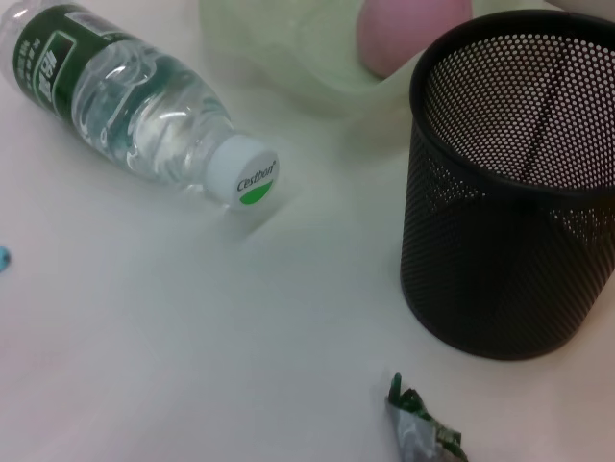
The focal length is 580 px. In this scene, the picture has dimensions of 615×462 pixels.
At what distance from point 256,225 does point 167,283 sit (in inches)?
1.94

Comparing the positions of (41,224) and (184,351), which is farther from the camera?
(41,224)

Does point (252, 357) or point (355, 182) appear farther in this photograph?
point (355, 182)

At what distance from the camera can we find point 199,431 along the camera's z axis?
223 millimetres

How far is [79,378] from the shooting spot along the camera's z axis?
240 millimetres

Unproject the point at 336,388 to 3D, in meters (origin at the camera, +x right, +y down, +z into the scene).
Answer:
(0.009, 0.061, 0.230)

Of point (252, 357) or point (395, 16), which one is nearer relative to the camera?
point (252, 357)

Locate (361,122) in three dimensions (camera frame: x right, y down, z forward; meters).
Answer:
(0.026, -0.060, 0.318)

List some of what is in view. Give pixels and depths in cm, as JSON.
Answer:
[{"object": "pen holder", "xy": [509, 192], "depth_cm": 15.6}, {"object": "bottle", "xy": [145, 107], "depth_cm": 25.4}]

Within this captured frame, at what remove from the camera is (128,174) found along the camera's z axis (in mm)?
307

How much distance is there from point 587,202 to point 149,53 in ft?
0.64

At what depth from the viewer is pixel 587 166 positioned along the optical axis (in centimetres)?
22.3

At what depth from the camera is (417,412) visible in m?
0.22

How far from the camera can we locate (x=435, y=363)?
0.764 feet

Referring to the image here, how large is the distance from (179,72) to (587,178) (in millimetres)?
176

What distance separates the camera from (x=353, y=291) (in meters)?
0.26

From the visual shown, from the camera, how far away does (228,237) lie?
27.8 cm
